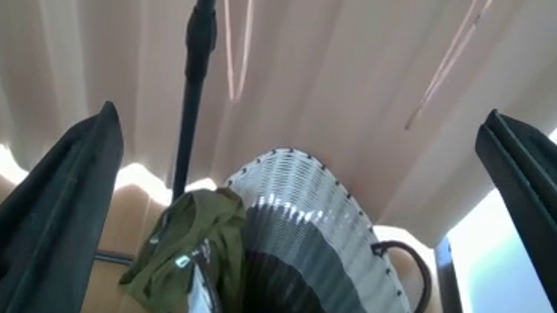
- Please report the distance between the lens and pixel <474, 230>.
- 117.1 centimeters
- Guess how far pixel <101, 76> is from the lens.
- 97.7 centimeters
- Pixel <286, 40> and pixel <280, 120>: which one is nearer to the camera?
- Pixel <286, 40>
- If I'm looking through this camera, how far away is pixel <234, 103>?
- 105.4 centimeters
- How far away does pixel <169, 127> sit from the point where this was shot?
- 111.6 centimeters
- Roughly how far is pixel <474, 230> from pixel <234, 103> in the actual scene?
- 64.2 centimeters
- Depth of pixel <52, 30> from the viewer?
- 89.1 centimeters
